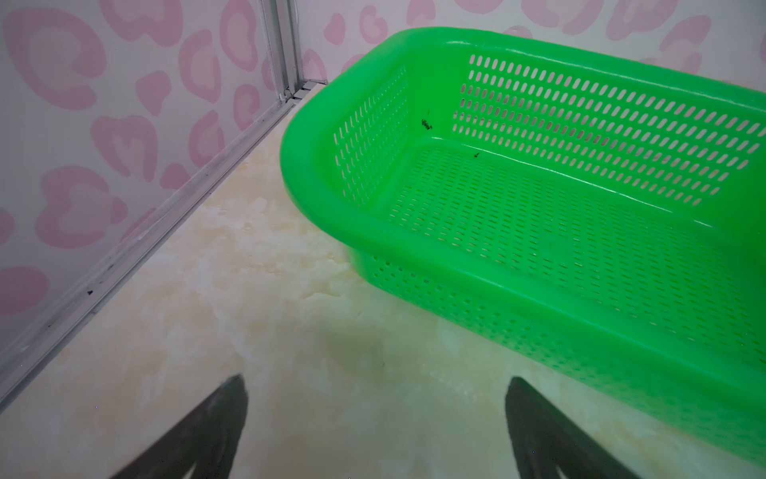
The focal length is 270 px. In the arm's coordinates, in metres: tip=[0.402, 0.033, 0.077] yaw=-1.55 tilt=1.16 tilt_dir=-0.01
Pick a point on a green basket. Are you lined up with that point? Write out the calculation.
Green basket: at (536, 185)
Spot straight below the gripper: (362, 425)
Gap right in the picture: about 0.173 m
Gap up in the picture: about 0.189 m
Picture right, in the arm's axes = (cos(yaw), sin(yaw)) = (cos(-1.55), sin(-1.55)) = (0.021, -1.000)
Picture up, in the arm's axes = (-sin(yaw), cos(yaw)) = (1.000, 0.021)
Move = gap right * picture right + gap up * picture up = 0.173 * (0.021, -1.000) + 0.189 * (1.000, 0.021) = (0.193, -0.169) m
New position = tip + move = (0.402, 0.033) + (0.193, -0.169) = (0.595, -0.136) m
Length of the move = sqrt(0.193^2 + (-0.169)^2) = 0.257 m
Lined up (within 0.02 m)? 0.257 >= 0.02, so no
